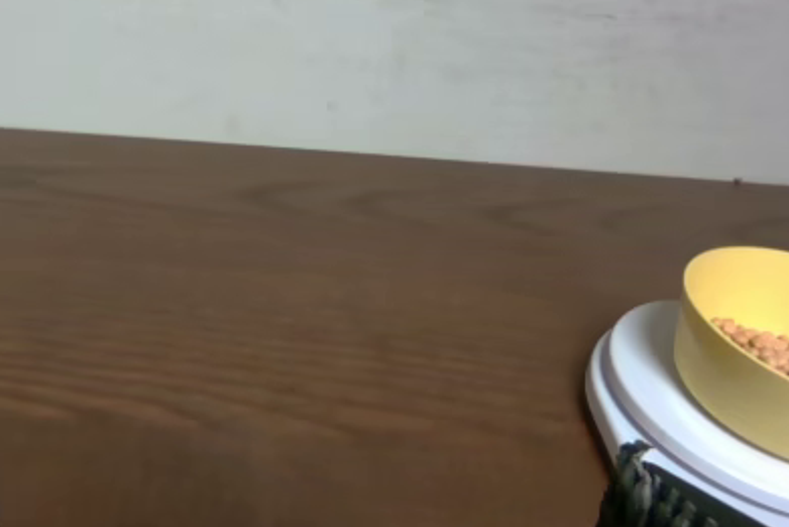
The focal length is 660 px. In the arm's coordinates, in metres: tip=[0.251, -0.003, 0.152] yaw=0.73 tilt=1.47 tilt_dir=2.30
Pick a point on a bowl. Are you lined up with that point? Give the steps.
Bowl: at (785, 293)
Where the gripper would land if lowered vertically: below the picture
Error right in the picture ≈ 0.252 m
Error up in the picture ≈ 0.212 m
Picture right, in the arm's axes = (cos(yaw), sin(yaw)) = (cos(0.73), sin(0.73)) = (0.745, 0.667)
Picture up, in the arm's axes = (-sin(yaw), cos(yaw)) = (-0.667, 0.745)
Move = error right · picture right + error up · picture up = 0.252 · (0.745, 0.667) + 0.212 · (-0.667, 0.745) = (0.046, 0.326) m
Target = tip + move = (0.251, -0.003) + (0.046, 0.326) = (0.297, 0.323) m
Length of the move = √(0.046² + 0.326²) = 0.329 m
Lined up (within 0.02 m)? 0.329 ≥ 0.02, so no
